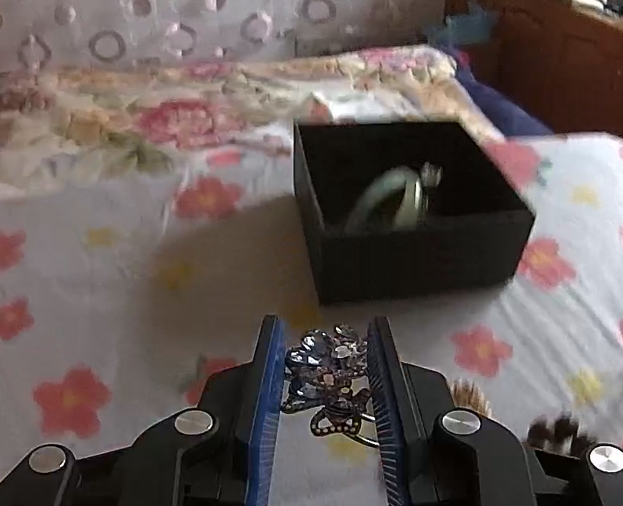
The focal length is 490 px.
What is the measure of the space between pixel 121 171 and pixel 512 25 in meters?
1.622

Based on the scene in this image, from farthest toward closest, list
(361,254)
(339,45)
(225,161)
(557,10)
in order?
(339,45)
(557,10)
(225,161)
(361,254)

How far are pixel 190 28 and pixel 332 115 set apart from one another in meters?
1.121

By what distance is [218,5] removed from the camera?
1.816 metres

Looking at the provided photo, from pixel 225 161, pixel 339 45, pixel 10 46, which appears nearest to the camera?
pixel 225 161

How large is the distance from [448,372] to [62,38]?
2055 millimetres

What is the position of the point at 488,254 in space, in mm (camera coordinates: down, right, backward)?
(2, 103, -269)

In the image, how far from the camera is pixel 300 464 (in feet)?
0.671

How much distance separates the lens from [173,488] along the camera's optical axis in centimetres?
6.6

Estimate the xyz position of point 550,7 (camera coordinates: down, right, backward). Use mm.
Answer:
(-890, 883, -1460)

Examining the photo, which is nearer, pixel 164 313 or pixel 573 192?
pixel 164 313

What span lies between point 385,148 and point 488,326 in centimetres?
15.3

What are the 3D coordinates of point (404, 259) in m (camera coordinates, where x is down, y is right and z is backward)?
(0.004, 0.051, -0.260)

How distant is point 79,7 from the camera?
163.0 cm

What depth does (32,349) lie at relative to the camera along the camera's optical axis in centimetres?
24.3

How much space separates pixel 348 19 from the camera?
1988 millimetres

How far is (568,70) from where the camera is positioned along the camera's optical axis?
1470 millimetres

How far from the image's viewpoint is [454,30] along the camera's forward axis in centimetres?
169.8

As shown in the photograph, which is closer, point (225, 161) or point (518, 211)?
point (518, 211)

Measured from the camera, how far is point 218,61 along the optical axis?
1.981 metres

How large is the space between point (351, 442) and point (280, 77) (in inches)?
46.54

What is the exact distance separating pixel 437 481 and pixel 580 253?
30.4 centimetres

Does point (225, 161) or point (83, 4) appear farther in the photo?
point (83, 4)
